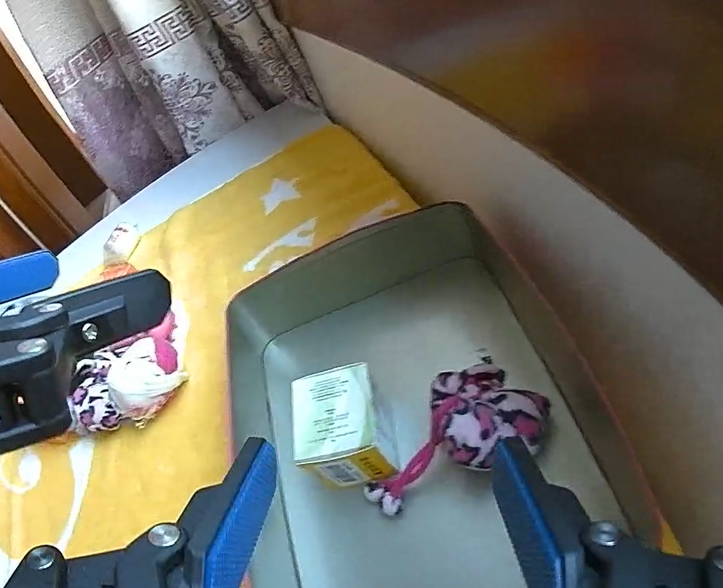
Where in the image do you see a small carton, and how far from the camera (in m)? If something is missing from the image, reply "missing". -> column 337, row 413, 0.222 metres
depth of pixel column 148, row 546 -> 0.068 metres
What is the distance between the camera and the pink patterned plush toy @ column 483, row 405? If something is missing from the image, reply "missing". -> 0.200 metres
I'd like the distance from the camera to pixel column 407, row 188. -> 0.423 metres
